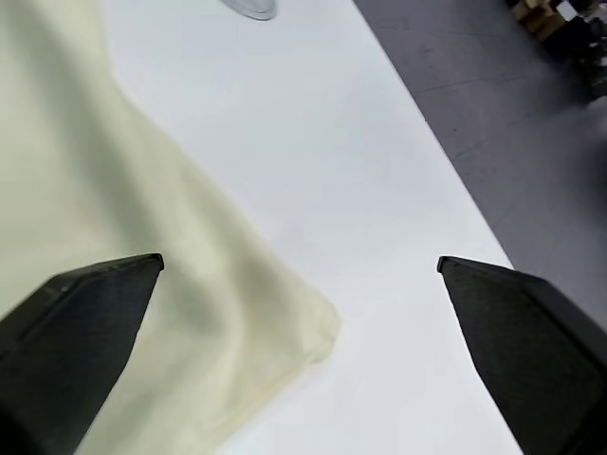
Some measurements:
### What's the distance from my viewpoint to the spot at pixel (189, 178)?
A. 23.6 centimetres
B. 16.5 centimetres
B

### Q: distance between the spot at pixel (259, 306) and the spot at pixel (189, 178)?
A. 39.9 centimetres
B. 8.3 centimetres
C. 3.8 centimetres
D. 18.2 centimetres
B

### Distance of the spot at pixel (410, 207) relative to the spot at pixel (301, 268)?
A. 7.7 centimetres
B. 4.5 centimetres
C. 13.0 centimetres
C

